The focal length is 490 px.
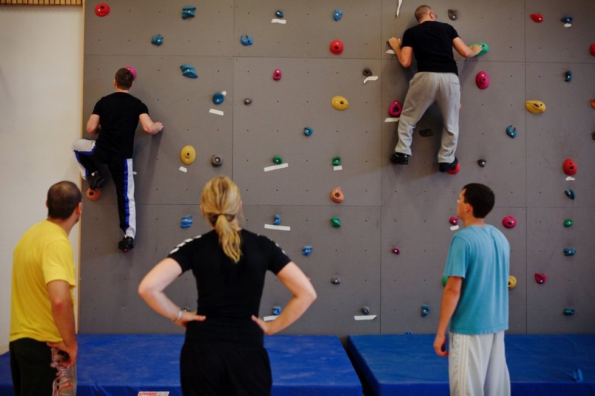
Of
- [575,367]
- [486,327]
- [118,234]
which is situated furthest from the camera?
[118,234]

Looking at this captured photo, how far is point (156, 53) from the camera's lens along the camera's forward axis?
4359 millimetres

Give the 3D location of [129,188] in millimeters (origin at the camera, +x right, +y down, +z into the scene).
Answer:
(-1445, -81, 4176)

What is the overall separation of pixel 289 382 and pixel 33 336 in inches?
63.6

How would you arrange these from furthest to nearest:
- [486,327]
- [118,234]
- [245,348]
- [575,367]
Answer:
[118,234] → [575,367] → [486,327] → [245,348]

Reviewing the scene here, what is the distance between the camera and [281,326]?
7.25ft

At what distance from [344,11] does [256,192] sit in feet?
6.00

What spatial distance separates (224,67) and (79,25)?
1.39 metres

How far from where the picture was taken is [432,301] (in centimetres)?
439

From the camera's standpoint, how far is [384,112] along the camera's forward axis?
4.42 m

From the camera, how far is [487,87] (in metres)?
4.45

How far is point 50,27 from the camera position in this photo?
4.40 m

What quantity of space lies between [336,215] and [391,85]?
4.19ft

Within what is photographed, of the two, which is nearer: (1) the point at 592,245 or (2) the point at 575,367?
(2) the point at 575,367

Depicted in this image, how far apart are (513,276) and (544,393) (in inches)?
55.0

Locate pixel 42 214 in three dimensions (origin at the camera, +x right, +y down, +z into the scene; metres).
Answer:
(-2.31, 0.15, 4.40)

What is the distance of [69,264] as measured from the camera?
2236 mm

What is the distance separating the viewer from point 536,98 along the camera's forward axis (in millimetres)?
4480

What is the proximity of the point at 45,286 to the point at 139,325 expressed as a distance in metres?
2.21

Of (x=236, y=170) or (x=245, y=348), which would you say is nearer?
(x=245, y=348)

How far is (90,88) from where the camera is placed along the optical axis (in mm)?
4320

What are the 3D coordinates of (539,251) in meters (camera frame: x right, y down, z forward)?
(2.22, 0.49, 4.45)

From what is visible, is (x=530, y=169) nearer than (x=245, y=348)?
No
